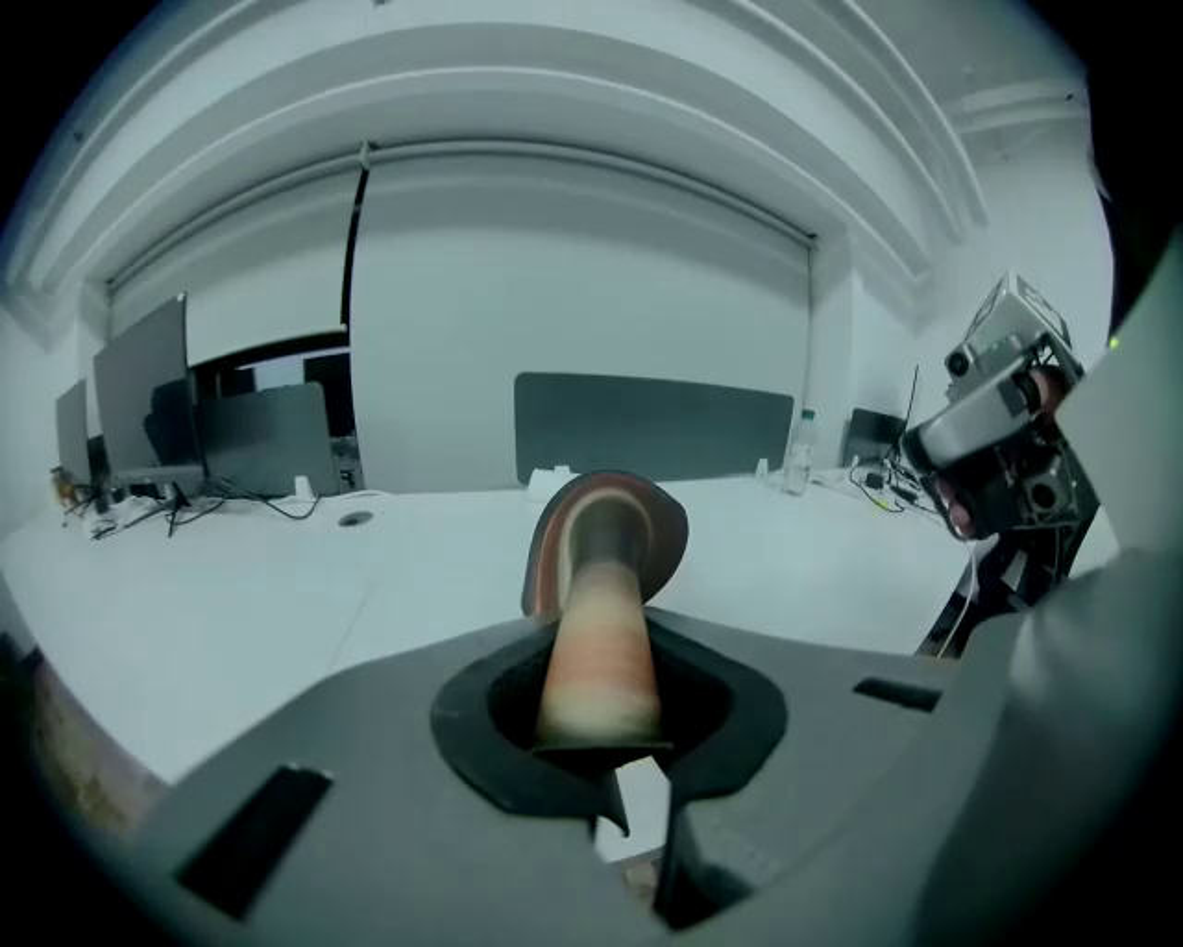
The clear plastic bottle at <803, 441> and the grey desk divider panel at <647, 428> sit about 15.9 inches from each other.
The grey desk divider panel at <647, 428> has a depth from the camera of 25.0 inches.
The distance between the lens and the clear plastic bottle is 23.8 inches.
